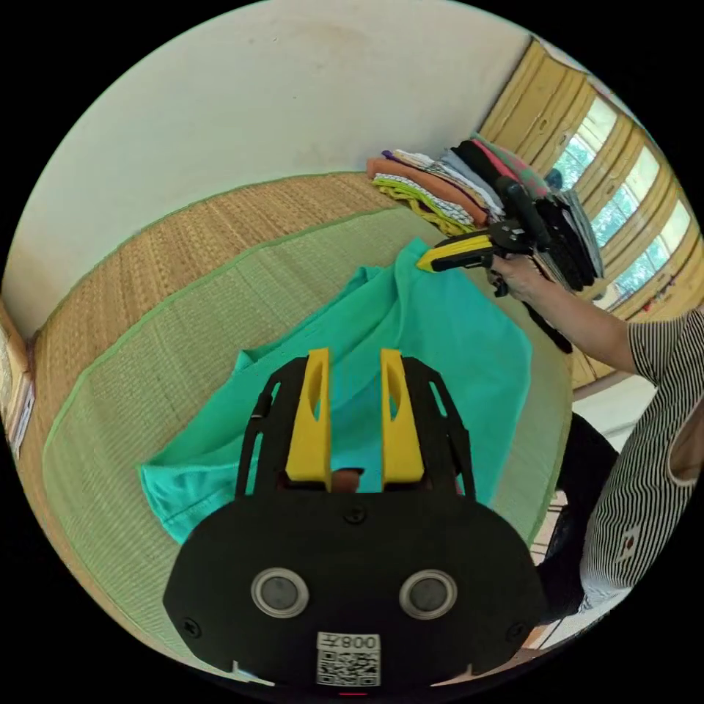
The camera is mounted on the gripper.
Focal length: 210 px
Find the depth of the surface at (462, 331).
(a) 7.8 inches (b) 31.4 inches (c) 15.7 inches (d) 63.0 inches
c
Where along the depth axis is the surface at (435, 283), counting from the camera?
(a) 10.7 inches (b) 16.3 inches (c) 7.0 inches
b
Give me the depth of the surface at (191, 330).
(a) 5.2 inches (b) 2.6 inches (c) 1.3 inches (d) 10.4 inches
d
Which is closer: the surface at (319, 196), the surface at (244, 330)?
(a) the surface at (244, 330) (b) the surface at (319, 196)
a
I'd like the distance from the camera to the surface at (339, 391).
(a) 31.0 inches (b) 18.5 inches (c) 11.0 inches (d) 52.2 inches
c
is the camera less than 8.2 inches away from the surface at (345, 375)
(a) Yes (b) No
b
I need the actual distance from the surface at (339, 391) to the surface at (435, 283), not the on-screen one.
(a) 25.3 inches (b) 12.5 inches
b
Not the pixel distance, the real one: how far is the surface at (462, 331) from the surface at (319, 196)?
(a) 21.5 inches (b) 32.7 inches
a
